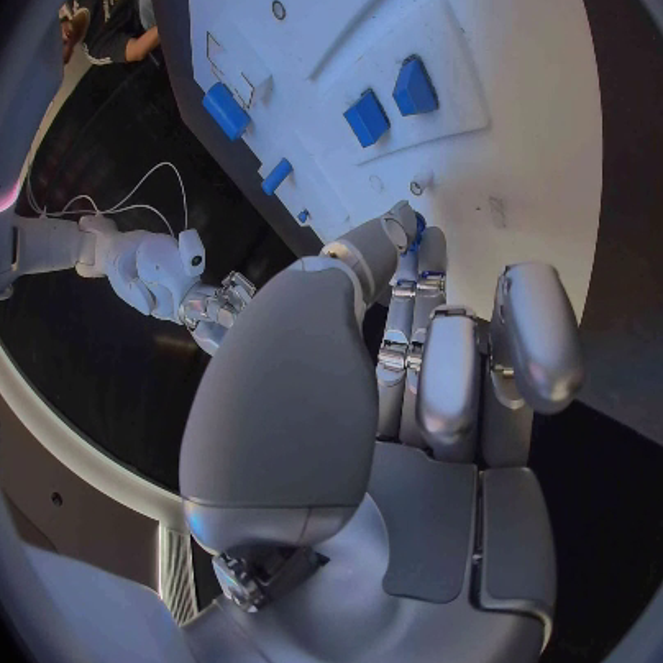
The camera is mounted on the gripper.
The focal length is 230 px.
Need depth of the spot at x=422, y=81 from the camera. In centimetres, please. about 6.8 cm
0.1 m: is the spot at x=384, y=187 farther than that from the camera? yes
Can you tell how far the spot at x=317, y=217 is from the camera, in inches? about 11.2 in
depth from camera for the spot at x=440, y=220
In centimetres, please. about 14.2 cm
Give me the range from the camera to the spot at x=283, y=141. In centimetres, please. about 21.1 cm
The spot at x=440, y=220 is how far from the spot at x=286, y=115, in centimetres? about 16.3 cm
